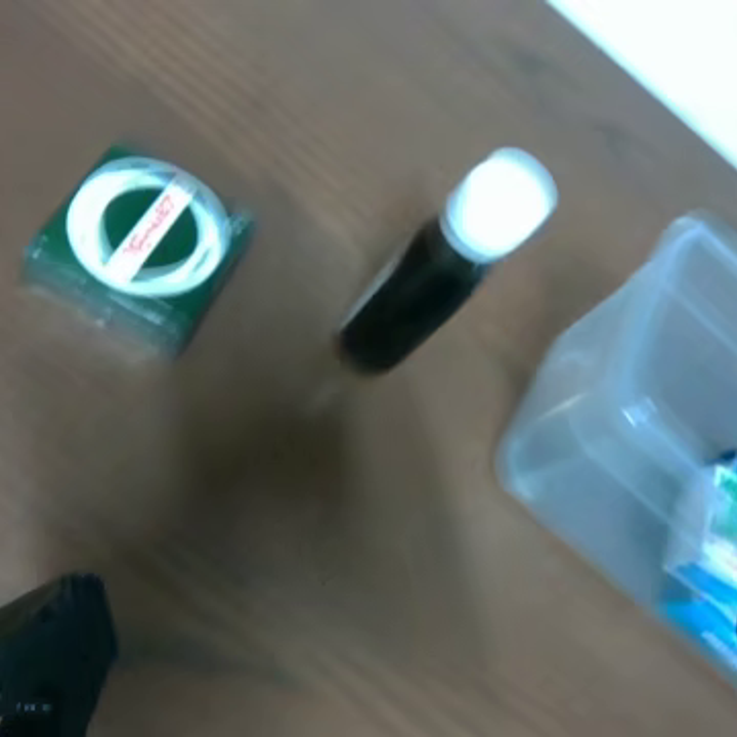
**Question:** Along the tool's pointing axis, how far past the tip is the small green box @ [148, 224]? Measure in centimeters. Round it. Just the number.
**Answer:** 19

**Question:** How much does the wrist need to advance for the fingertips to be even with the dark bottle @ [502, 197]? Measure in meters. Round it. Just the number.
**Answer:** 0.16

